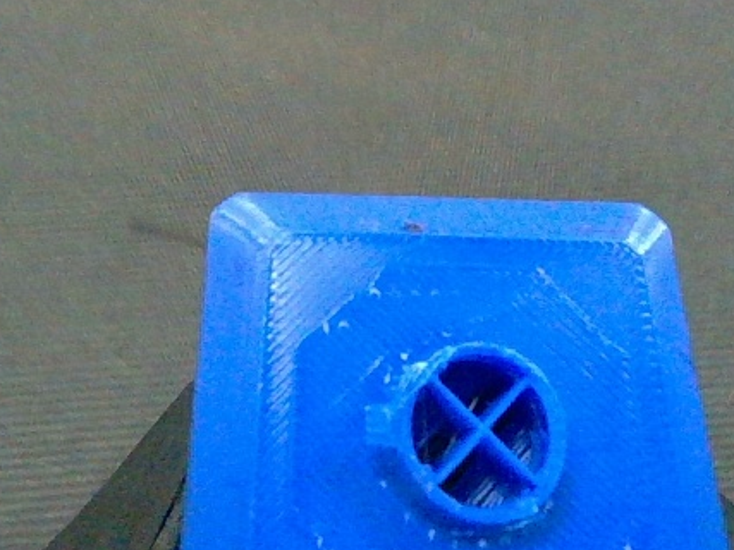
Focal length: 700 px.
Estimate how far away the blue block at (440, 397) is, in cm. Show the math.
Physical span ≈ 4.8 cm
Endpoints: (196, 397), (698, 397)
Span in the image = 698 - 196 = 502 px
Depth = focal length * physical span / span in the image = 700 * 4.8 / 502 = 6.7 cm
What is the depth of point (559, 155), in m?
0.21
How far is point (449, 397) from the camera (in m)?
0.06
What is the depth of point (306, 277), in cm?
6.7
